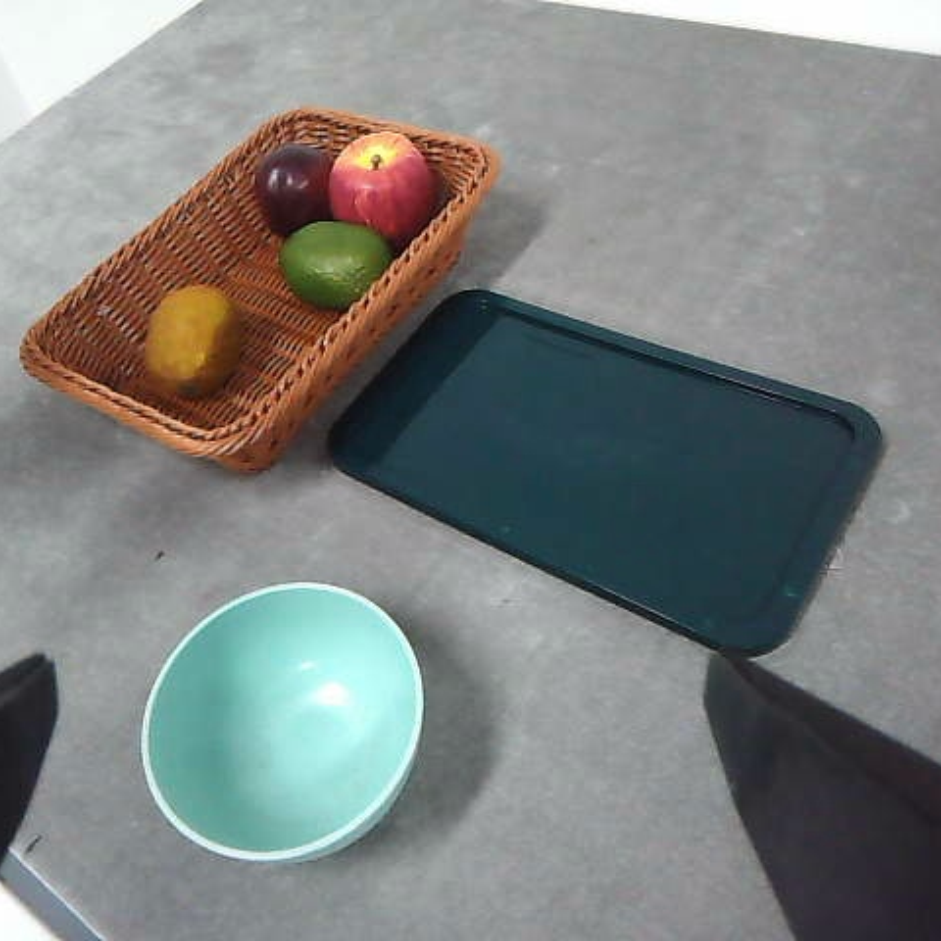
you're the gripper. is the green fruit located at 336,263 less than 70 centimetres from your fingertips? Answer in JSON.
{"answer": true}
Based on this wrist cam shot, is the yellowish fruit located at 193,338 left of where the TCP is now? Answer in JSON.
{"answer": true}
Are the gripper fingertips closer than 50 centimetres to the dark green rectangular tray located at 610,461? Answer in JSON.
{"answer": true}
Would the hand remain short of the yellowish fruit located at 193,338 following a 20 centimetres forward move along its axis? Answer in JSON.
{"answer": true}
